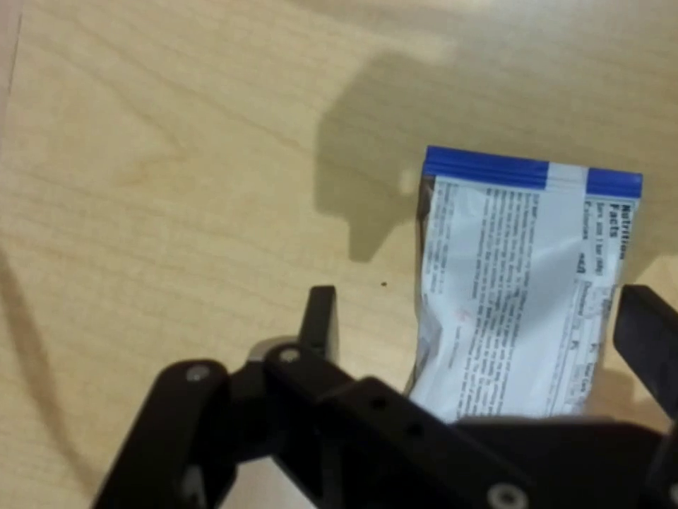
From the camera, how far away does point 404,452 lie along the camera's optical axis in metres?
0.080

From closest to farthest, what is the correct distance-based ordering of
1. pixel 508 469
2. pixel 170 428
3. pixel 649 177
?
pixel 508 469, pixel 170 428, pixel 649 177

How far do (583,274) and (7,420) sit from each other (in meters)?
0.246

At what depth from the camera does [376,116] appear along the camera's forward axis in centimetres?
18.8

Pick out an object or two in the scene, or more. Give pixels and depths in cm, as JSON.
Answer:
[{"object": "blue packet", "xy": [521, 282], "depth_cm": 17.9}]

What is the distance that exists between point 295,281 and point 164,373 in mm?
95

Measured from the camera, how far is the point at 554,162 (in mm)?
177

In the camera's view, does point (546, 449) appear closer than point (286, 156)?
Yes

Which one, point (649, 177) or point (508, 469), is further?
point (649, 177)

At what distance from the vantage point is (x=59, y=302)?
22.5cm

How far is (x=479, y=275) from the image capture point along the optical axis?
0.182 m

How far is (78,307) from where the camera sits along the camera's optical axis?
8.81 inches

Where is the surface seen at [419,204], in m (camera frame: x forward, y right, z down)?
(0.188, 0.030, -0.018)

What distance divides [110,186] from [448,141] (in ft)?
0.438

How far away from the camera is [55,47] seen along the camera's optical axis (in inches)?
8.28

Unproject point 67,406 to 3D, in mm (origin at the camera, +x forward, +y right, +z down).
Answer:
(231, -115, 65)

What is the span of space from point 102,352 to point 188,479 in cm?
16.0

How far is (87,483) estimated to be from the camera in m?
0.234
